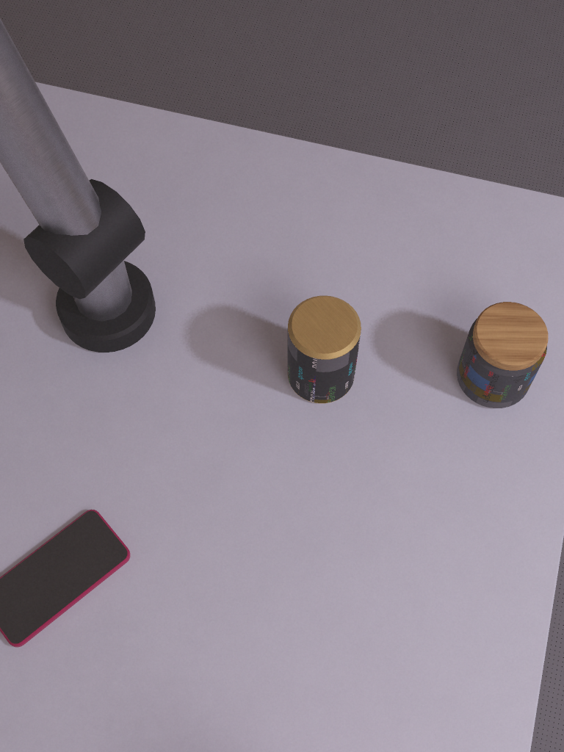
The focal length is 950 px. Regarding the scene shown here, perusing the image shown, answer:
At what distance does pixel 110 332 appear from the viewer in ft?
3.41

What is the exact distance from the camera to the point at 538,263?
3.678ft

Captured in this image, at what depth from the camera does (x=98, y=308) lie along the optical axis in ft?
3.36

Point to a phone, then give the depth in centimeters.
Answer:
[58,576], 94.4 centimeters

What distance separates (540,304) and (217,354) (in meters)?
0.38

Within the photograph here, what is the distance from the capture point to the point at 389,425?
1.03 metres

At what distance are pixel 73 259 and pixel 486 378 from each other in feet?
1.41

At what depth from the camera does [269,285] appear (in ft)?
3.64

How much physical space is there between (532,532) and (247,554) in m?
0.29

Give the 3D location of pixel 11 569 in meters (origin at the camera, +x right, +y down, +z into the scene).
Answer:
(-0.269, 0.192, 0.947)

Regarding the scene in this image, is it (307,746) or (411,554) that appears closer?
(307,746)

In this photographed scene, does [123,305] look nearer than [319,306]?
No

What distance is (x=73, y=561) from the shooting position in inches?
37.42

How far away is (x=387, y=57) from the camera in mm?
2371

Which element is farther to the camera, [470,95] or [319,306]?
[470,95]

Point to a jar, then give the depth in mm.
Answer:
(502, 355), 950 mm

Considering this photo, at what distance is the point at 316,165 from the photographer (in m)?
1.19

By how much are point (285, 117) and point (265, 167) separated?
115.5cm

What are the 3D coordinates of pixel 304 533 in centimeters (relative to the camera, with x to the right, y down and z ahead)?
(2.3, 16.1, 97.1)
